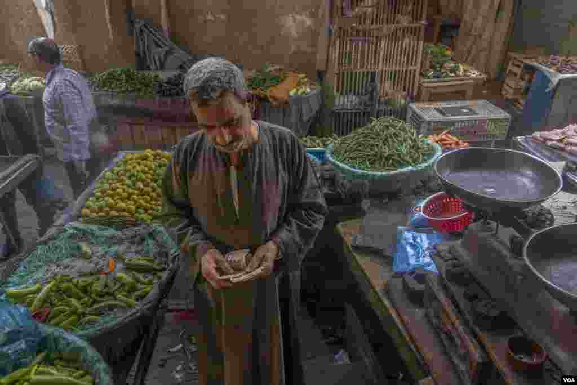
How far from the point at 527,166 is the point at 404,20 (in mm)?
5362

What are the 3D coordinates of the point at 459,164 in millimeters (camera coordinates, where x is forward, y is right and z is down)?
(2586, 1021, -168)

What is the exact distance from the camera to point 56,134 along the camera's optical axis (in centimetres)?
540

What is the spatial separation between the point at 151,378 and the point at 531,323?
2989 millimetres

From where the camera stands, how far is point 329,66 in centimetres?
749

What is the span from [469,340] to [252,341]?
1.18 metres

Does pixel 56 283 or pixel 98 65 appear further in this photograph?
pixel 98 65

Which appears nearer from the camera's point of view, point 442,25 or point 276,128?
point 276,128

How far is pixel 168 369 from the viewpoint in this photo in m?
3.71

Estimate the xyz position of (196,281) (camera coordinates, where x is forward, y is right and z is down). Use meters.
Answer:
(2.46, -0.52, 0.51)

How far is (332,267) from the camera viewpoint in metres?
4.30

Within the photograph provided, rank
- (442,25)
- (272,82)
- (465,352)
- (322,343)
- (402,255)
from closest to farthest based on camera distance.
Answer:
(465,352), (402,255), (322,343), (272,82), (442,25)

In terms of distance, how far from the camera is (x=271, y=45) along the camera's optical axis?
316 inches

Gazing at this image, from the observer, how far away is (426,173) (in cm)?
397

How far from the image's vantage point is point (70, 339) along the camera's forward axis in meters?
2.55

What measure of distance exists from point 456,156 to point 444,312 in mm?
904

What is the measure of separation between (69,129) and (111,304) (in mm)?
3145

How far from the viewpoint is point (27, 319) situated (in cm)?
252

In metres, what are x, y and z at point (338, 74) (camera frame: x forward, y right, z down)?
(7.45, 0.86, -2.03)

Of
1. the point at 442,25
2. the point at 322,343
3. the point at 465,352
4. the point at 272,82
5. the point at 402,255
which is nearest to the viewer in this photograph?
the point at 465,352

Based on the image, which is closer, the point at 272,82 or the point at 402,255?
the point at 402,255

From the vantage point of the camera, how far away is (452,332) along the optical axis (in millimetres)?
2318

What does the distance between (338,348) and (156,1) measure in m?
6.81
